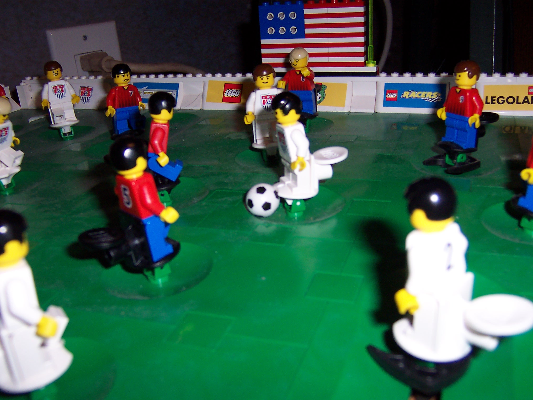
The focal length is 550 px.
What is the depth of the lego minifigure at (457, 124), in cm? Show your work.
Edge pixels: (476, 62), (446, 172)
Physical size ≈ 5.5 cm
Size in the image = √((476 − 446)² + (172 − 62)²) = 114 px
Distance from the camera = focal length × physical size ÷ size in the image = 550 × 5.5 ÷ 114 = 26.5 cm
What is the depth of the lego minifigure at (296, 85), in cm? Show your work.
Edge pixels: (297, 47), (306, 118)
Physical size ≈ 4.6 cm
Size in the image = √((306 − 297)² + (118 − 47)²) = 72 px
Distance from the camera = focal length × physical size ÷ size in the image = 550 × 4.6 ÷ 72 = 35.1 cm
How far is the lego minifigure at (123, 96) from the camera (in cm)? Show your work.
Edge pixels: (116, 64), (130, 133)
Physical size ≈ 4.4 cm
Size in the image = √((130 − 116)² + (133 − 64)²) = 70 px
Distance from the camera = focal length × physical size ÷ size in the image = 550 × 4.4 ÷ 70 = 34.6 cm
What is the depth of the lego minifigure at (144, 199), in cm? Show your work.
Edge pixels: (116, 140), (170, 254)
Physical size ≈ 4.2 cm
Size in the image = √((170 − 116)² + (254 − 140)²) = 126 px
Distance from the camera = focal length × physical size ÷ size in the image = 550 × 4.2 ÷ 126 = 18.3 cm
